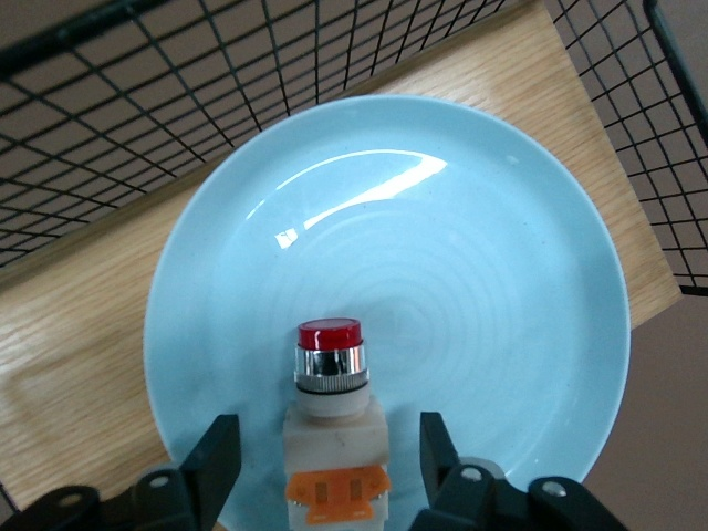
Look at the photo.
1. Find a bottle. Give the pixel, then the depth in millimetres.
The camera can't see the bottle from here.
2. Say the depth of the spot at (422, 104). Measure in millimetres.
I'd say 160 mm.
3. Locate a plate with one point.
(465, 267)
